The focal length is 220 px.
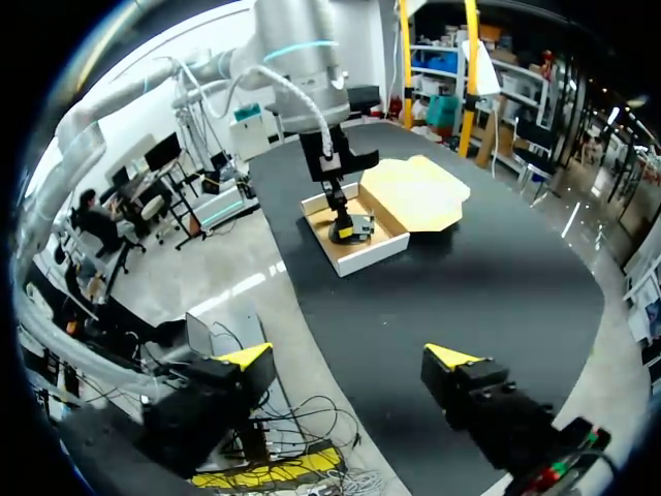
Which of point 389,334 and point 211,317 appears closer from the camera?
point 389,334

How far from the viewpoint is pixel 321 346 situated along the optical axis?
30.9 cm

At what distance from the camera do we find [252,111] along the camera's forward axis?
2.084 metres

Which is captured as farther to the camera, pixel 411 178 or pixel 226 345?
pixel 226 345

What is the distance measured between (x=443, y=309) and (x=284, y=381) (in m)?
0.910

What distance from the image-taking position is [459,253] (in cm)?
38.9

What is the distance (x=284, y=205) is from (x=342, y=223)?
249 millimetres

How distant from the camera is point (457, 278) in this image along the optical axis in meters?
0.356

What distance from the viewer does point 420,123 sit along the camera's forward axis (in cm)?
236.1

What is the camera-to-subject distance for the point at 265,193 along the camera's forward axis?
575 mm

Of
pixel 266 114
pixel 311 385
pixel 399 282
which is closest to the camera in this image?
pixel 399 282

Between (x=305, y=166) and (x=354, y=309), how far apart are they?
0.518 m

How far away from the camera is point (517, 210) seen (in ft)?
1.510

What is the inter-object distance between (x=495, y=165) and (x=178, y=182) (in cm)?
443.4

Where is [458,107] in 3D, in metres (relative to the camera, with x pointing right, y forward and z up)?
(1.519, 2.050, 2.124)

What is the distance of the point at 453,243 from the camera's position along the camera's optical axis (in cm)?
40.5

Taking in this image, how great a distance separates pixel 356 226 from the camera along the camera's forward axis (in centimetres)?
41.1

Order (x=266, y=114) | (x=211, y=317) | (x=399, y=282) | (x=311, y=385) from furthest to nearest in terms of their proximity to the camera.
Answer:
(x=266, y=114) → (x=211, y=317) → (x=311, y=385) → (x=399, y=282)

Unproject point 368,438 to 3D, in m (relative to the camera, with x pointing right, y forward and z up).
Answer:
(0.103, 0.748, -0.786)

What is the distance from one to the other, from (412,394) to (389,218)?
317 millimetres

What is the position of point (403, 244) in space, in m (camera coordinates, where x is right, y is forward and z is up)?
(0.106, 0.388, 0.039)

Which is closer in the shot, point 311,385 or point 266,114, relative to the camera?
point 311,385

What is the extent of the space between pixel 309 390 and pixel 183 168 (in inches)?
126.64
